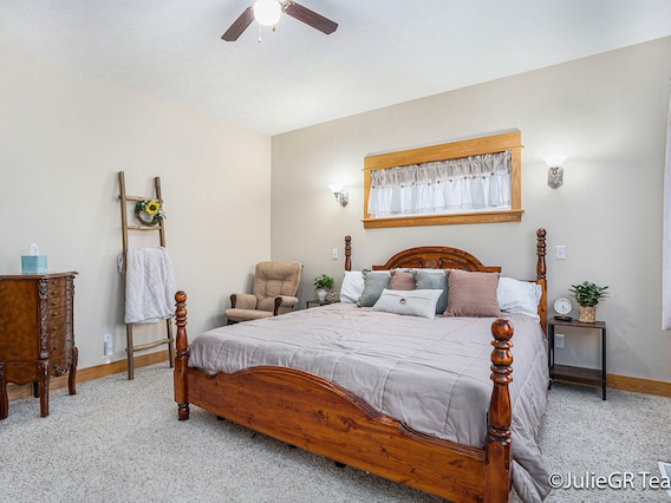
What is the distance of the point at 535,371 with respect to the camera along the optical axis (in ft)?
7.73

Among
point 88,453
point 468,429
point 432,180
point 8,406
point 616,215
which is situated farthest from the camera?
point 432,180

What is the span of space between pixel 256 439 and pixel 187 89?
10.9ft

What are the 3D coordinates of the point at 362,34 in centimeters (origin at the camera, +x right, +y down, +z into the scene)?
(20, -164, 293)

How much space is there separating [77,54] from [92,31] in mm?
472

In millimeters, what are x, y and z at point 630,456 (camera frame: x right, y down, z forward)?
(1645, 1146, 2197)

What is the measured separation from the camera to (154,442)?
2336 millimetres

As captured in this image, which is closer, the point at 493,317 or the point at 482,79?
the point at 493,317

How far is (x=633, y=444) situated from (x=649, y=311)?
1.29m

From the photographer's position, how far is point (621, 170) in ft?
10.7

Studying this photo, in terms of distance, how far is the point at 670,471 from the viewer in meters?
2.04

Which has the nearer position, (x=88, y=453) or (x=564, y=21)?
(x=88, y=453)

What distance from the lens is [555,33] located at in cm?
298

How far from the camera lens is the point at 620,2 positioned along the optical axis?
2629 mm

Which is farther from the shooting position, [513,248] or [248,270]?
[248,270]

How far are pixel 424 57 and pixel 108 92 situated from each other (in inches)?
117

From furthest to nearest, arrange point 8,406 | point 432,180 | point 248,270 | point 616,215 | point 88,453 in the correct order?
point 248,270 → point 432,180 → point 616,215 → point 8,406 → point 88,453

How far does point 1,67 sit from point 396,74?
10.7 feet

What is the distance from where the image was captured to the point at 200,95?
3997mm

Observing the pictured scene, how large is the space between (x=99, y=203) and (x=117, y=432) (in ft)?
7.08

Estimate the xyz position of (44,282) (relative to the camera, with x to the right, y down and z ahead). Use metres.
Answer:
(-2.05, 0.22, 2.66)

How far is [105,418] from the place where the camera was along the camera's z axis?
8.74 feet

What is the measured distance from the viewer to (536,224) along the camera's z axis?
142 inches
